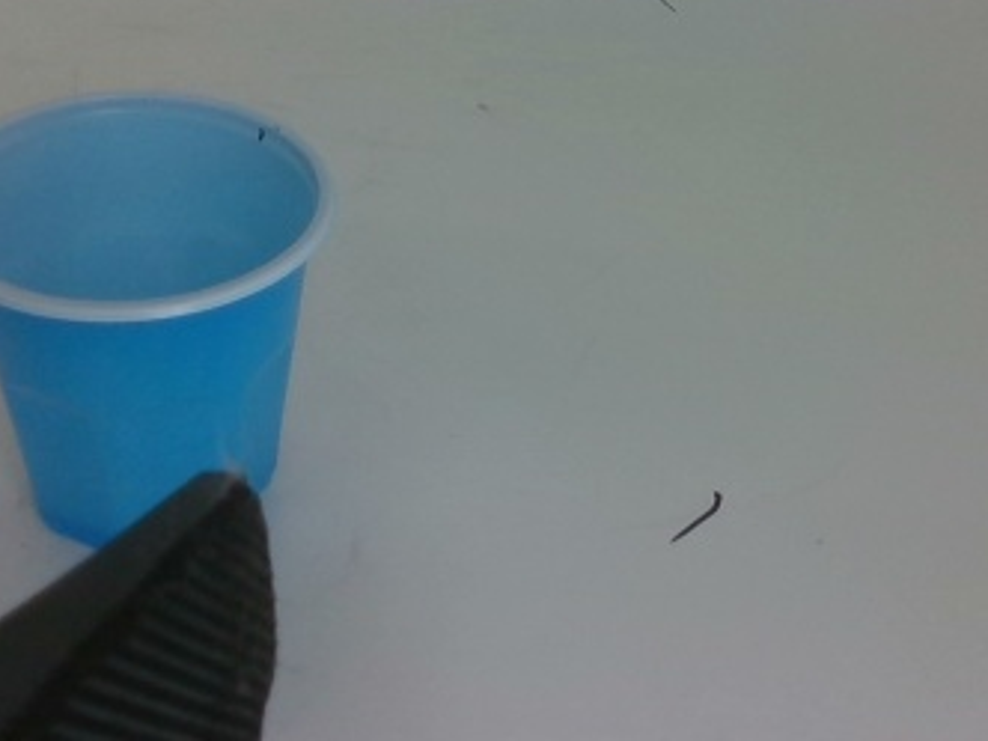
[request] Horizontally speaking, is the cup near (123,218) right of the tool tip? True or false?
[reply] false
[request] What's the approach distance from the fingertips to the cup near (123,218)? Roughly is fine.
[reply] 7 inches
